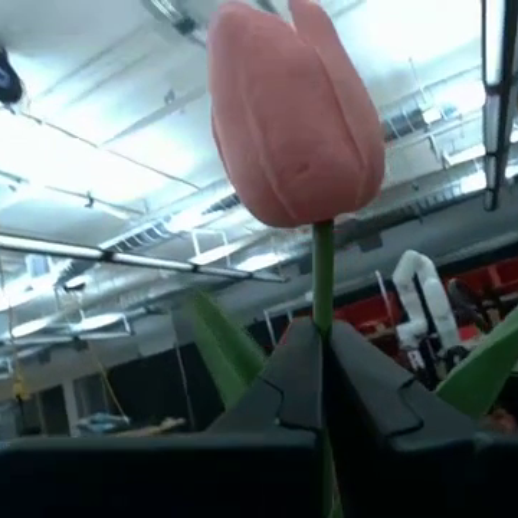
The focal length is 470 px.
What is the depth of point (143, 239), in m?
4.47
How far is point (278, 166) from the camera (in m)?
0.09
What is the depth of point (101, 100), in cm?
303.5
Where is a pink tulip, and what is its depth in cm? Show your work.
Pixel: (297, 130)
Edge pixels: (213, 123), (367, 94)
Span in the image = sqrt((367 - 213)^2 + (123 - 94)^2) = 157 px
Physical span: about 3.2 cm
Distance = focal length * physical span / span in the image = 470 * 3.2 / 157 = 9.6 cm
